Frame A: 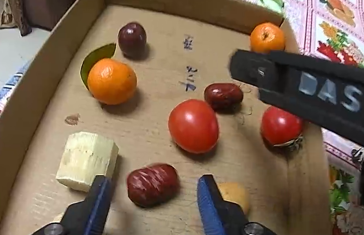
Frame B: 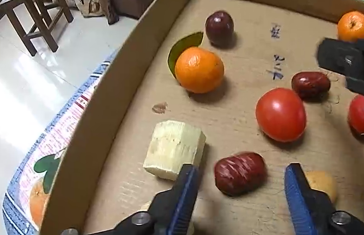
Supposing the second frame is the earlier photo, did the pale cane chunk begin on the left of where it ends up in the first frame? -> no
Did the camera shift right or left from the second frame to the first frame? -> right
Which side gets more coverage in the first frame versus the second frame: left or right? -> right
